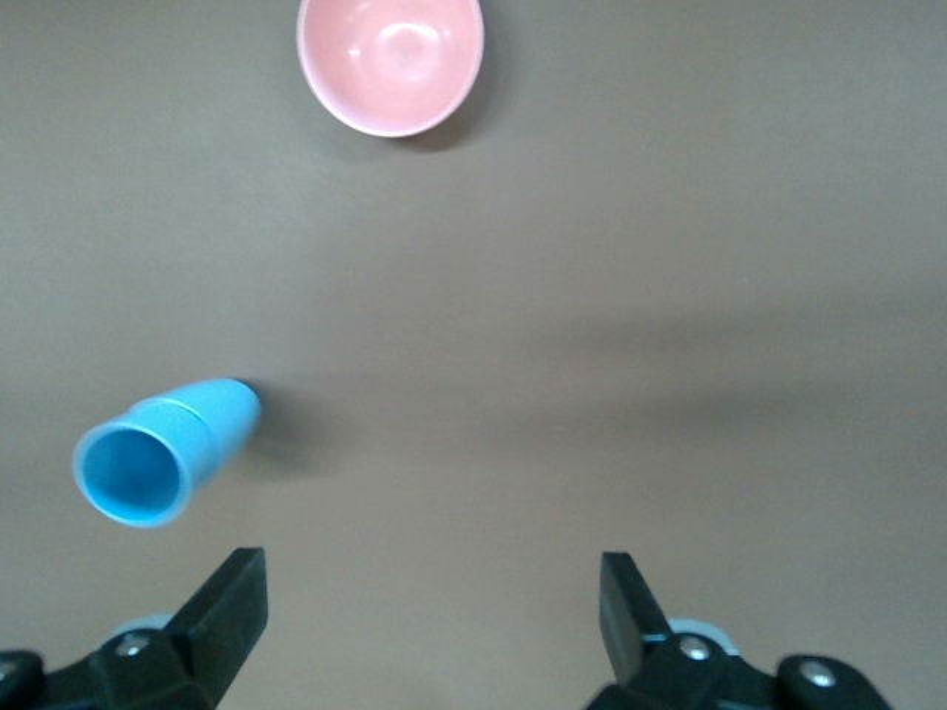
the pink bowl located at 392,65 separation from fingertips (centimetres):
42.0
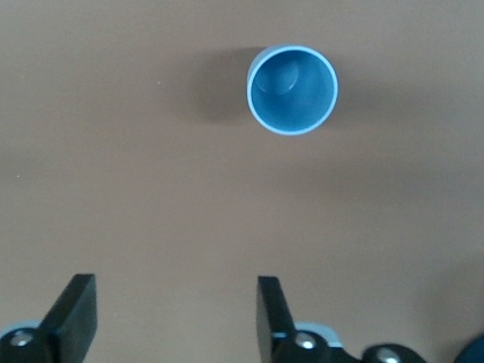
the light-blue cup located at 291,79 separation from fingertips (centimetres):
36.2
